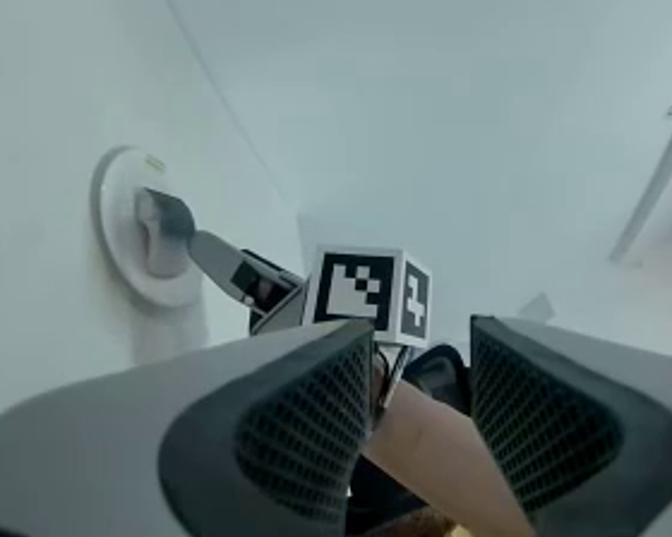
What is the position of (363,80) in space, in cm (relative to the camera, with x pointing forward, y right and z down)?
(59.5, 3.9, -33.5)

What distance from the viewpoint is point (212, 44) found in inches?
19.81

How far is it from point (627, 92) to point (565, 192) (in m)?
0.425

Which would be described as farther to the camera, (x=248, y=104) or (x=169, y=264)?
(x=248, y=104)

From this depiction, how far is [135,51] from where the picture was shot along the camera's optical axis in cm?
35.8

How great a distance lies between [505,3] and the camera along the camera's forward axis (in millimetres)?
476

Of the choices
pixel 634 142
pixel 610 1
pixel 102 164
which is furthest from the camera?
pixel 634 142

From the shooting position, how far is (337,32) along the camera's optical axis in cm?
50.8

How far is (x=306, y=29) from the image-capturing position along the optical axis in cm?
50.1

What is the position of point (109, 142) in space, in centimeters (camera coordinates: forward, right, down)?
(30.9, -21.2, -9.8)

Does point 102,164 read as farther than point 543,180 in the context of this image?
No

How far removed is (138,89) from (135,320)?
9.44 inches

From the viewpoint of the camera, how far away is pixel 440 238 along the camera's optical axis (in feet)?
3.692

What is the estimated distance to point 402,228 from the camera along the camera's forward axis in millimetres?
1029

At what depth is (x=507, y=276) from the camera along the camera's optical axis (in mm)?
1546

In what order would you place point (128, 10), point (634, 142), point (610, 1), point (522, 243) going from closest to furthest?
1. point (128, 10)
2. point (610, 1)
3. point (634, 142)
4. point (522, 243)

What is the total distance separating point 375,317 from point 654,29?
988mm

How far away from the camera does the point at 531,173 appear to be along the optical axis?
3.069ft

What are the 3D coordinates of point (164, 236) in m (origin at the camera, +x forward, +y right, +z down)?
(0.353, -0.164, -0.024)

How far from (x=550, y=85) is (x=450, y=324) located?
1388 millimetres

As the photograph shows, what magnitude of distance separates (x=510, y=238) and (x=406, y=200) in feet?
1.818

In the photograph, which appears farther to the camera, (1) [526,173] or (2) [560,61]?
(1) [526,173]

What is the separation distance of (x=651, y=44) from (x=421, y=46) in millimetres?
676
